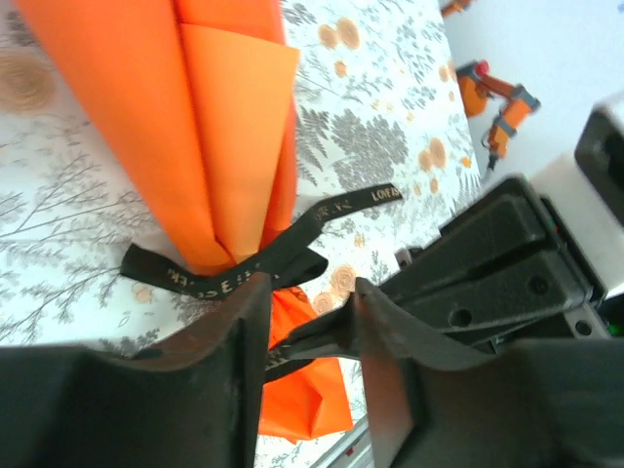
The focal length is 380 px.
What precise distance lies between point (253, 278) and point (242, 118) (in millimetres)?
145

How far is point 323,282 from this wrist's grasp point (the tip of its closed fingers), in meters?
0.26

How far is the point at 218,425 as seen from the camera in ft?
0.22

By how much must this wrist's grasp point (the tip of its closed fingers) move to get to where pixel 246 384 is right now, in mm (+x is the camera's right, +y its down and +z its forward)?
(-17, 18, -56)

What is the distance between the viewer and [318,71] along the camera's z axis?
1.401 feet

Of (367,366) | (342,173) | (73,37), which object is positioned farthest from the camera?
(342,173)

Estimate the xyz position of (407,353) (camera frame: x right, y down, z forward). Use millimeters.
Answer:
(19, 23, 73)

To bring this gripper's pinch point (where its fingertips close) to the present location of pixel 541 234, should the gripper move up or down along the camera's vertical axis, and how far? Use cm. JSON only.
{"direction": "up", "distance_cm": 1.9}

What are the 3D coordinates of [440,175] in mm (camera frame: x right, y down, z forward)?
(199, -88, 574)

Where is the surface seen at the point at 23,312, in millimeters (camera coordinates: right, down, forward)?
(-179, 49, 237)

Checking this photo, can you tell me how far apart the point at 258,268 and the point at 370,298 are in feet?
0.56

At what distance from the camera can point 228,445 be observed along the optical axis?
7.6 centimetres

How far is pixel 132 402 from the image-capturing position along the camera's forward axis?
0.04 metres

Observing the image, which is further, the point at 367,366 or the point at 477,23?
the point at 477,23

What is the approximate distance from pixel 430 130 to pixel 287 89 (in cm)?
38.3

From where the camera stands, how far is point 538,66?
61.7 cm

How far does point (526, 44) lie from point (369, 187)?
41.4cm

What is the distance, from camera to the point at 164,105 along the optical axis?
0.22 m

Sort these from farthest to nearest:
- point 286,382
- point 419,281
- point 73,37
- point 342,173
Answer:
point 342,173, point 286,382, point 73,37, point 419,281

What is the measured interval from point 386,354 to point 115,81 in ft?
0.69

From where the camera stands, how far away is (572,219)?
160mm

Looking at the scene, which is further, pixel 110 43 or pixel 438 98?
pixel 438 98

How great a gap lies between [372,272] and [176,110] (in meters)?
0.30

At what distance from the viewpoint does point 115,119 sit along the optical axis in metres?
0.22

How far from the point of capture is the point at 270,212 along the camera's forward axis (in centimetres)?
30.7

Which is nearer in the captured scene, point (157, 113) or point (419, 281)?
point (419, 281)

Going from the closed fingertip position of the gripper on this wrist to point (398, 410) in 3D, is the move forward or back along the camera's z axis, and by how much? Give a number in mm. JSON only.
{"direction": "back", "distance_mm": 82}
